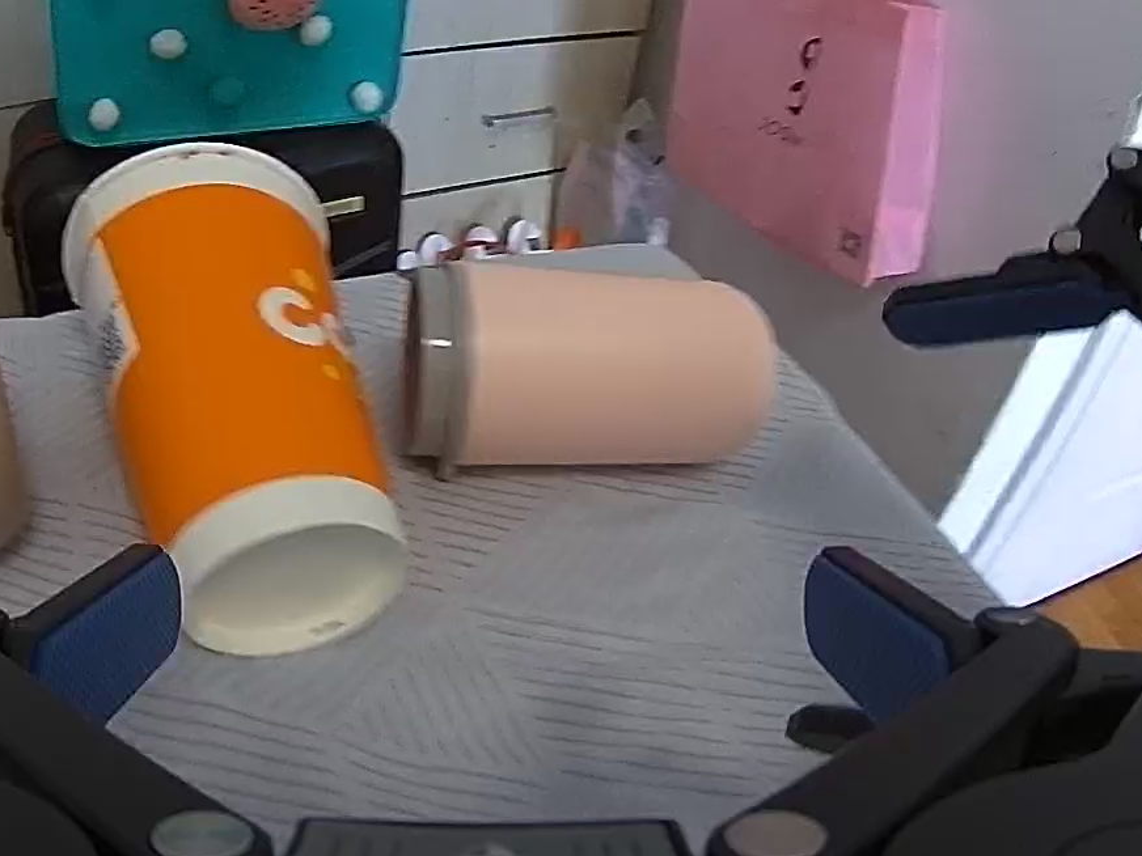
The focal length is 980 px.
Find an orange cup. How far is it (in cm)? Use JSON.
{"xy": [245, 394], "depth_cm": 23.0}
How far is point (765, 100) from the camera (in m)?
0.91
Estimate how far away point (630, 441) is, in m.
0.30
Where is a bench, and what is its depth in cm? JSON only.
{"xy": [575, 644], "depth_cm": 25.7}
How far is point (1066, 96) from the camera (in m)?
0.67
